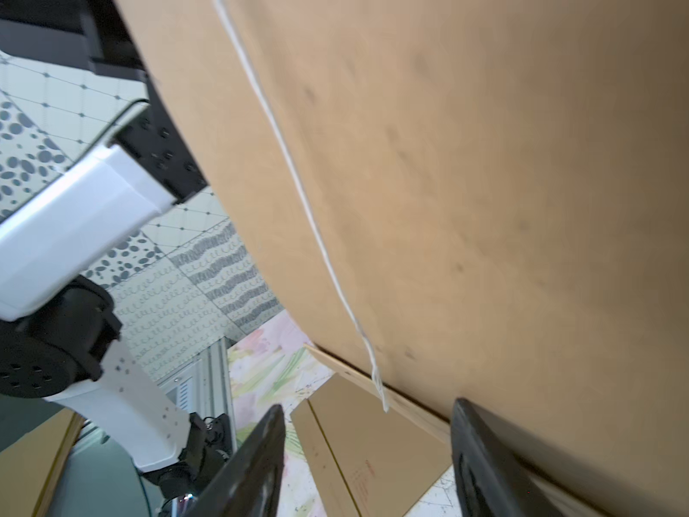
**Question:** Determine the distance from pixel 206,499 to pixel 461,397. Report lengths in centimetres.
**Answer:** The distance is about 7.2 centimetres.

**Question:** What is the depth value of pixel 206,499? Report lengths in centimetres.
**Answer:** Maybe 6.4 centimetres.

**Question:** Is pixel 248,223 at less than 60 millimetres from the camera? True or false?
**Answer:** false

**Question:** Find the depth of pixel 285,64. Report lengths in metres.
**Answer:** Somewhere near 0.057 metres.

